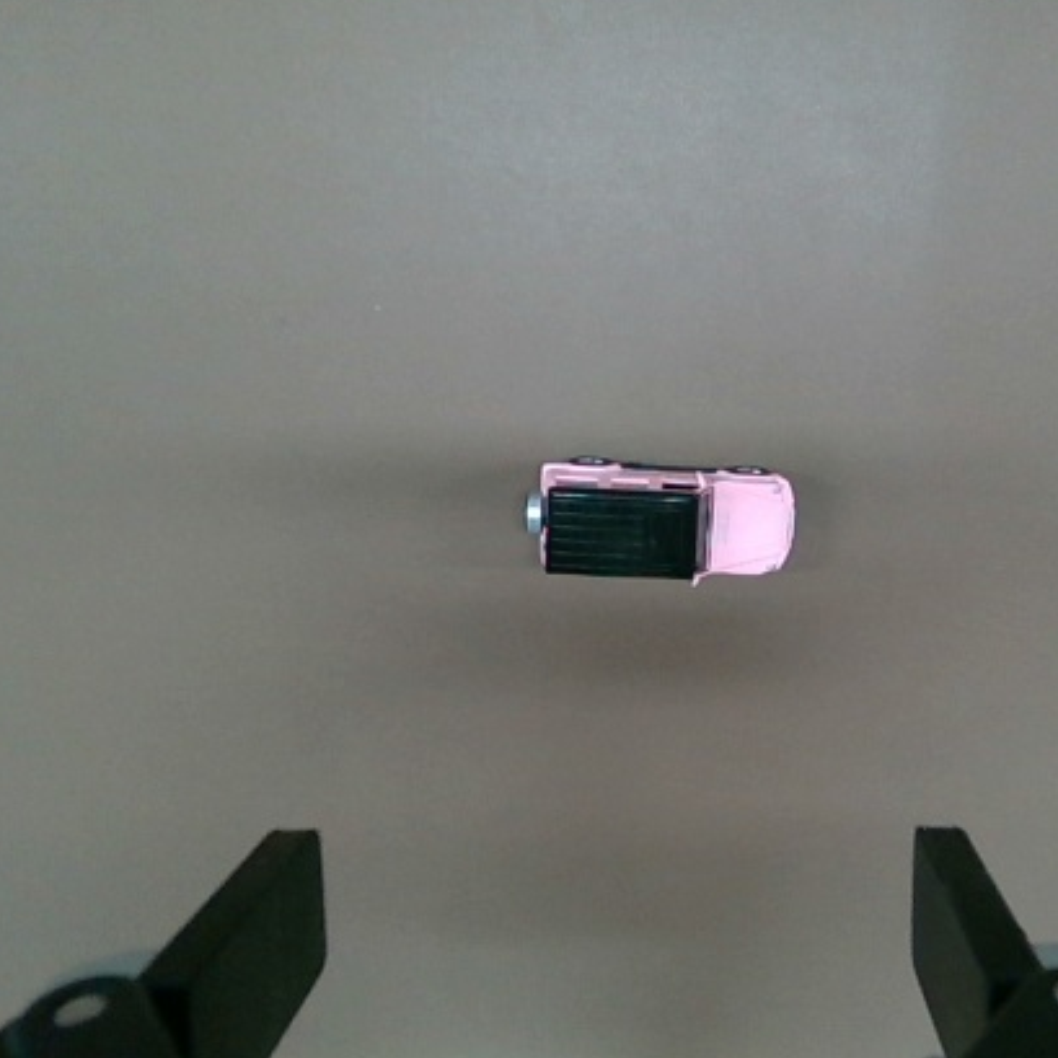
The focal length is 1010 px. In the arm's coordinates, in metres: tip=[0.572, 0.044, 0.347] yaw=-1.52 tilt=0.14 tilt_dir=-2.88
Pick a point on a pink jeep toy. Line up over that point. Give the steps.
Pink jeep toy: at (609, 521)
Going straight down, the gripper lands at: (642, 438)
Gap right in the picture ≈ -0.016 m
Gap up in the picture ≈ -0.030 m
Picture right, in the arm's axes = (cos(yaw), sin(yaw)) = (cos(-1.52), sin(-1.52)) = (0.051, -0.999)
Picture up, in the arm's axes = (-sin(yaw), cos(yaw)) = (0.999, 0.051)
Move = gap right × picture right + gap up × picture up = -0.016 × (0.051, -0.999) + (-0.030) × (0.999, 0.051) = (-0.031, 0.014) m
Goal = tip + move = (0.572, 0.044) + (-0.031, 0.014) = (0.541, 0.058) m
Length of the move = √((-0.031)² + 0.014²) = 0.034 m
Lined up already (within 0.02 m)? 0.034 ≥ 0.02, so no
